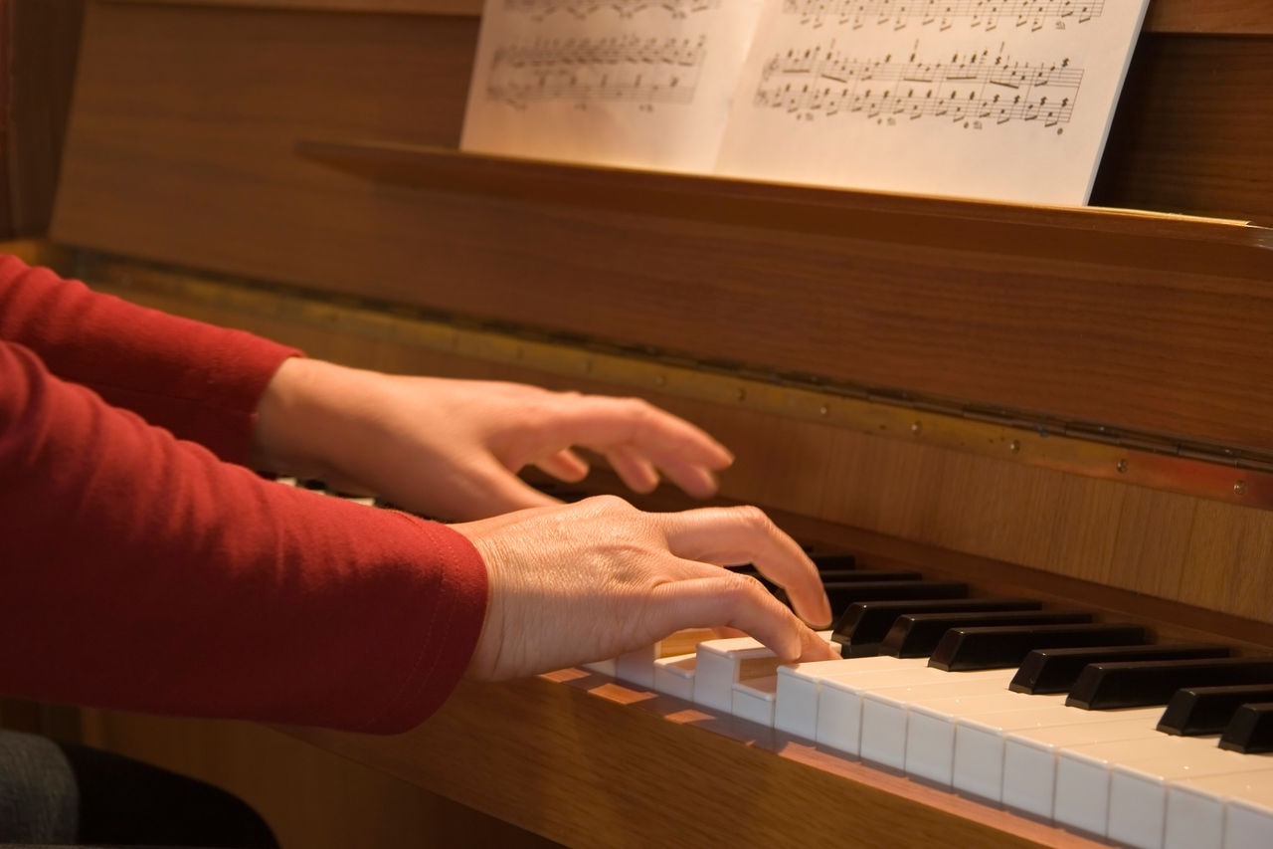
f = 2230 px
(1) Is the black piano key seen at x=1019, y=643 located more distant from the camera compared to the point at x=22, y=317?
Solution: no
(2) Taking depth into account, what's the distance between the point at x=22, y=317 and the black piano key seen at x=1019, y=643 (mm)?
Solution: approximately 451 millimetres
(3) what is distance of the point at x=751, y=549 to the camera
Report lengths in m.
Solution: approximately 0.789 metres
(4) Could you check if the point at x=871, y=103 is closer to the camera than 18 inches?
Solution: no
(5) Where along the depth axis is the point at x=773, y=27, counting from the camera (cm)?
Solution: approximately 95.7 centimetres
